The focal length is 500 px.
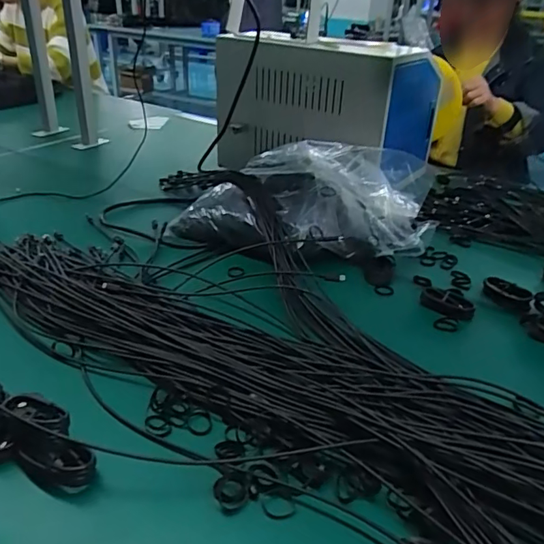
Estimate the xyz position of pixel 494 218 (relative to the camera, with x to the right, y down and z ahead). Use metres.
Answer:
(0.405, -0.097, 0.911)

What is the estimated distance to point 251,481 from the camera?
17.29 inches

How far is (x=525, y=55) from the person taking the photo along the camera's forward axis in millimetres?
1281

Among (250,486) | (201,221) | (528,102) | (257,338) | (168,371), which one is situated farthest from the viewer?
(528,102)

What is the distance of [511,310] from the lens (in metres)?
0.69

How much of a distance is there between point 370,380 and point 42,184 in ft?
2.62

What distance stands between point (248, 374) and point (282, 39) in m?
0.71

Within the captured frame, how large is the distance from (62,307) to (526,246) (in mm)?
734

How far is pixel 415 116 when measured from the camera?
3.287 ft

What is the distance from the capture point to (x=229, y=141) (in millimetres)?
1070

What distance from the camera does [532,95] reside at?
3.889ft

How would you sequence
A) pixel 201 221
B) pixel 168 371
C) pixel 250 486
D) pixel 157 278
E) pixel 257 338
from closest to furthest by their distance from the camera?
pixel 250 486 → pixel 168 371 → pixel 257 338 → pixel 157 278 → pixel 201 221

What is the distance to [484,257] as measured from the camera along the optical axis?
843mm

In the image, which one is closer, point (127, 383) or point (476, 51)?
point (127, 383)

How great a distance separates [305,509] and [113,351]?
276 millimetres

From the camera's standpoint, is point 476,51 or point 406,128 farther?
point 476,51

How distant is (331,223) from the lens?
0.77 m

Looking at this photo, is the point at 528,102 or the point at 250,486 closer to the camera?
the point at 250,486

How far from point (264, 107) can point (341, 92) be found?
0.17 m

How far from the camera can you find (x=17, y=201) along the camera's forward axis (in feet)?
3.13

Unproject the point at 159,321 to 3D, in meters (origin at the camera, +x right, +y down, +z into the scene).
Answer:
(-0.138, 0.061, 0.612)

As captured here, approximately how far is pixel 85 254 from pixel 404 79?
2.080 feet

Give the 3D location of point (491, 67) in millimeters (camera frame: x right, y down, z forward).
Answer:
(575, -536, 1310)
